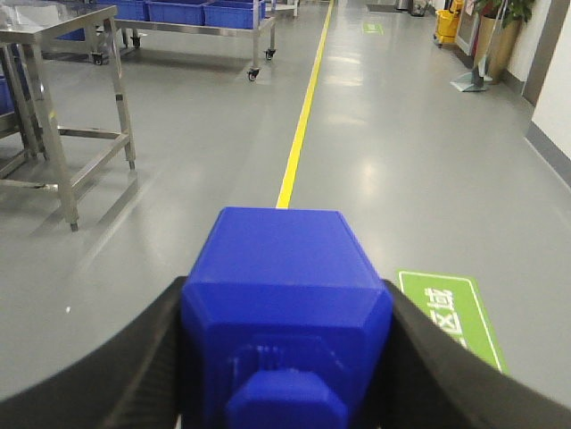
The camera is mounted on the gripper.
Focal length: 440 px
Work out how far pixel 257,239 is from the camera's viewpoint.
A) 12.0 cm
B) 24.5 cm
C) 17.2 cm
A
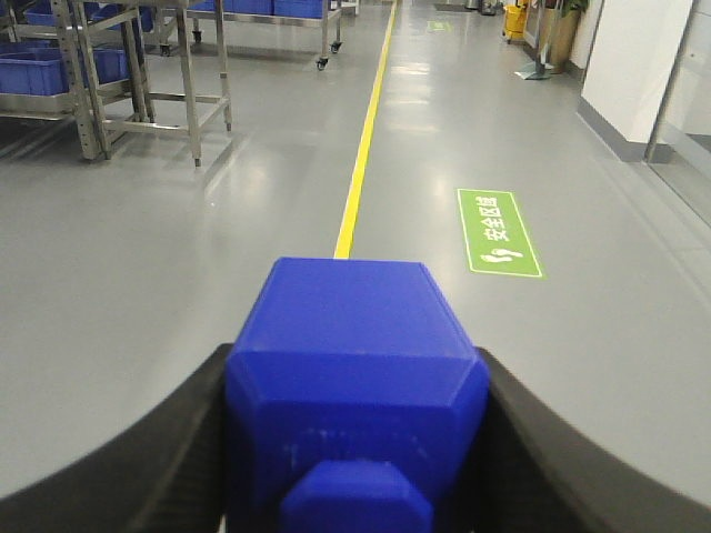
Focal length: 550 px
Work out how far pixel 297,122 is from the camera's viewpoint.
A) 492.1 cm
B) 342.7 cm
B
